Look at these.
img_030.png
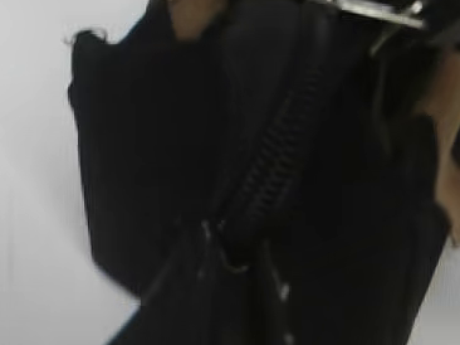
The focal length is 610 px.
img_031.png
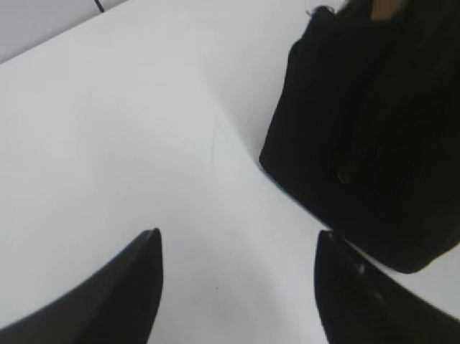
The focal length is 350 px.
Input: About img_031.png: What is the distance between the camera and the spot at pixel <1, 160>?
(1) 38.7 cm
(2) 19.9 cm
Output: 1
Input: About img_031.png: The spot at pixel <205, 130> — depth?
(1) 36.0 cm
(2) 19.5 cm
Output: 1
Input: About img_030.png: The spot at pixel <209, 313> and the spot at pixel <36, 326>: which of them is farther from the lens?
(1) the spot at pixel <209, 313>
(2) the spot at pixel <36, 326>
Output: 2
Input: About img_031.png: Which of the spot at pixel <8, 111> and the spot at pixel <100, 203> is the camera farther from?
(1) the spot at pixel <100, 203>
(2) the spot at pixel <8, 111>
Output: 2
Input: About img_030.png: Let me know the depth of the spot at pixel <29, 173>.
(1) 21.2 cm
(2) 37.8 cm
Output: 2
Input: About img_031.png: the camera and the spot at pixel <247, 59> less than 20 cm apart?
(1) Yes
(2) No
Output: 2
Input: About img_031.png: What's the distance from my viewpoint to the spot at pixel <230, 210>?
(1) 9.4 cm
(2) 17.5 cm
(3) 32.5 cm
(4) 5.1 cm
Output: 3
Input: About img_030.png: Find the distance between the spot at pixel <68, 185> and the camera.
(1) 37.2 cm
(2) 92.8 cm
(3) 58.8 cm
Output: 1
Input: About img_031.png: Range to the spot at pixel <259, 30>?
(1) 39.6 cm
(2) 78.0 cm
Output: 1
